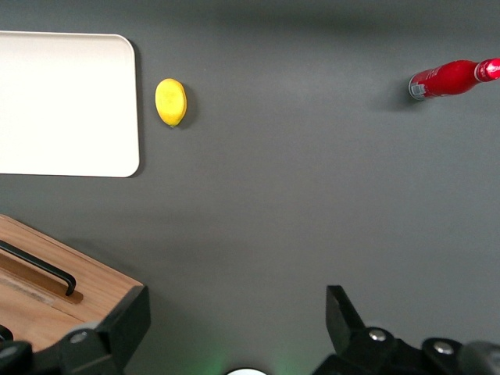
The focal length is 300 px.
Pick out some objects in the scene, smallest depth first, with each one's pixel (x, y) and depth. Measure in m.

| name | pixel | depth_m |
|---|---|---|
| red bottle | [459, 76] | 0.442 |
| wooden drawer box | [35, 306] | 0.475 |
| yellow lemon | [170, 96] | 0.551 |
| white tray | [68, 101] | 0.587 |

